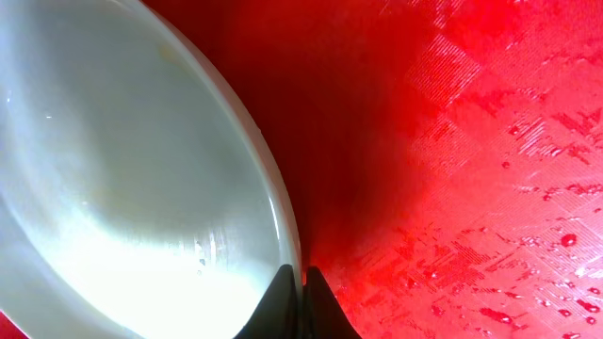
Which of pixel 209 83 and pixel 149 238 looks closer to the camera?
pixel 209 83

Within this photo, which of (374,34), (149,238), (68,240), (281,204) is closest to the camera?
(374,34)

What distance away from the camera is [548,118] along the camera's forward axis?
0.213 ft

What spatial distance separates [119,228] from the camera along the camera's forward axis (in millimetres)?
130

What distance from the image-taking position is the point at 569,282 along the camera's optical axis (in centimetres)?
7.6

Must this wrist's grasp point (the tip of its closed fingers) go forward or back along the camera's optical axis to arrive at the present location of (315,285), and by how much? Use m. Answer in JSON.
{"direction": "back", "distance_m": 0.018}

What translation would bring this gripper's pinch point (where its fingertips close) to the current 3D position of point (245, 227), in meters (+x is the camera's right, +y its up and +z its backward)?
(-0.018, 0.015, -0.009)

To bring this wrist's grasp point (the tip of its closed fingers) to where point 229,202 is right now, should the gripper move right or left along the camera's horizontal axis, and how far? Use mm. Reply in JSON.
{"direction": "left", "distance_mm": 23}

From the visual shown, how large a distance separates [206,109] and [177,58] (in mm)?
17

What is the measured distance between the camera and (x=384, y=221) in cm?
8.8

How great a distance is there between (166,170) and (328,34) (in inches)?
2.84

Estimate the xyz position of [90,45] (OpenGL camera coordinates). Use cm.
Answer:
(-6.8, 4.0, -9.9)

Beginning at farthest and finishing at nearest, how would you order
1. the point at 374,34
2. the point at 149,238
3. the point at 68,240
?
1. the point at 68,240
2. the point at 149,238
3. the point at 374,34

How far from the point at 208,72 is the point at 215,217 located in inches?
1.95

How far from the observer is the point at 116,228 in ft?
0.430

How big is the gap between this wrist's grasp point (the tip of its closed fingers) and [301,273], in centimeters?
0.2

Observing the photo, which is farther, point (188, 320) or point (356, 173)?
point (188, 320)

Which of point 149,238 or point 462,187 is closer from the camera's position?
point 462,187

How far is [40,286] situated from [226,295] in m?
0.117

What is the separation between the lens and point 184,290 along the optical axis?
130mm

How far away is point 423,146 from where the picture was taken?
0.076 m

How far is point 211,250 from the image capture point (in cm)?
11.4

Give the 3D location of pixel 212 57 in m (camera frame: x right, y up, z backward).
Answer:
(-0.025, 0.032, -0.088)

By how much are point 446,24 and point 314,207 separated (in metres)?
0.059

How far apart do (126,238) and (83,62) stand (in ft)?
0.237

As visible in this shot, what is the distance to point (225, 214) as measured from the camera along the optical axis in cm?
10.5

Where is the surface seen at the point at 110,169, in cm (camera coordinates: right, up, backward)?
(-7.3, 0.0, -11.8)
